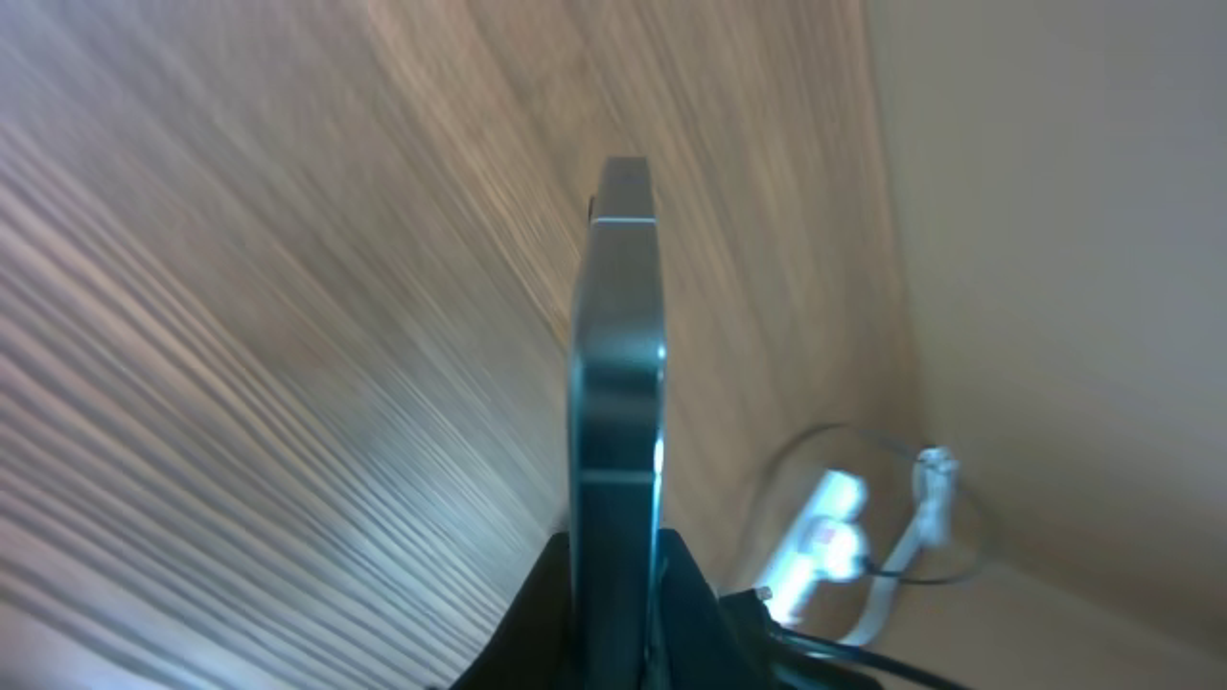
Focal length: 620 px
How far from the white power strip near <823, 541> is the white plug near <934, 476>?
Somewhere around 36.5 cm.
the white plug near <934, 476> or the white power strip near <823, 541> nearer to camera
Pretty sure it's the white power strip.
